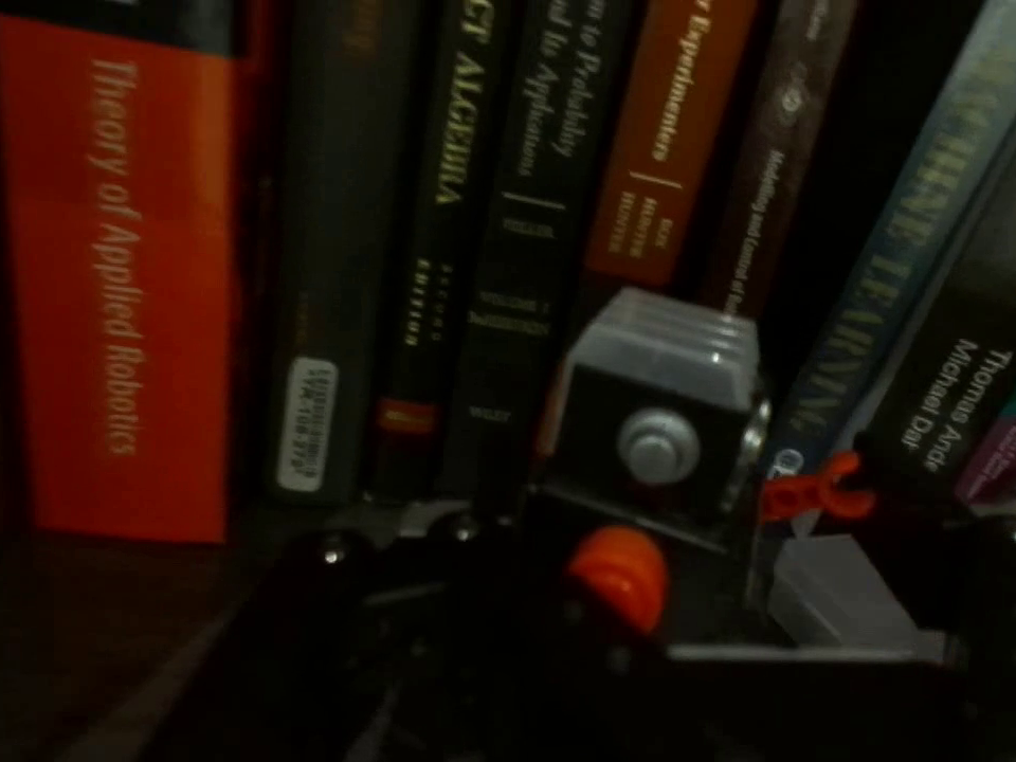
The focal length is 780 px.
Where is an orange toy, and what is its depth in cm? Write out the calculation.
Pixel: (619, 576)
Endpoints: (586, 536), (665, 602)
Apparent size = √((665 - 586)² + (602 - 536)²) = 103 px
True size ≈ 1.5 cm
Depth = focal length · true size / apparent size = 780 · 1.5 / 103 = 11.4 cm
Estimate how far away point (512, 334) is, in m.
0.246
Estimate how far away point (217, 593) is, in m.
0.205
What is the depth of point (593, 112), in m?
0.220
